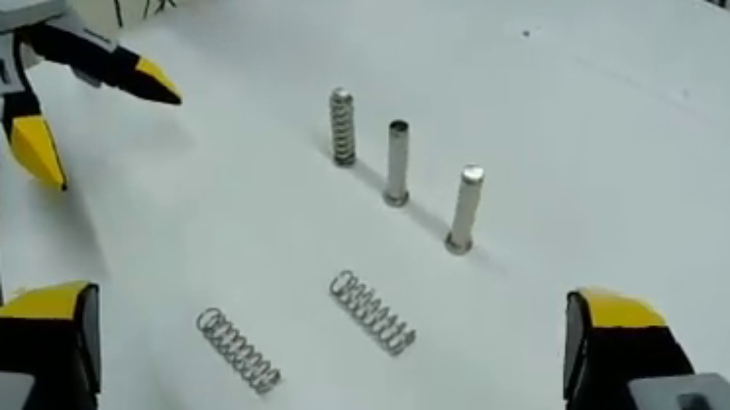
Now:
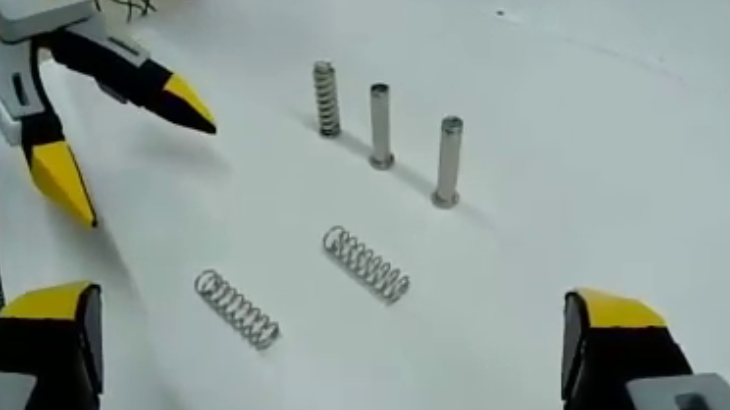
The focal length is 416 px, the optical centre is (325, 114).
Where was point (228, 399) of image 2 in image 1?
out of view
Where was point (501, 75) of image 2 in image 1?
[524, 105]
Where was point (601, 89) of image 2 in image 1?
[624, 126]
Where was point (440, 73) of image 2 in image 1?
[461, 99]
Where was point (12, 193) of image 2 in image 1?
[16, 198]
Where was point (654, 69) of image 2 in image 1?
[678, 105]
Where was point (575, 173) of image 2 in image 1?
[593, 221]
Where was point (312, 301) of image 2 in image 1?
[315, 346]
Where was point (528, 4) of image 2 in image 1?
[554, 25]
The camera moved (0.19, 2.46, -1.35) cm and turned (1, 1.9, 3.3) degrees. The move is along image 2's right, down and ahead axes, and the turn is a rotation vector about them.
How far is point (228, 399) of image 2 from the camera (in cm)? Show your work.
Same point in image 1: out of view, so can't triangulate
Depth by eye ≈ 15.3 cm
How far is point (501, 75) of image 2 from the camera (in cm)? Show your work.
Same point in image 1: (524, 105)
Lens distortion: too large to triangulate
Depth by eye ≈ 36.9 cm
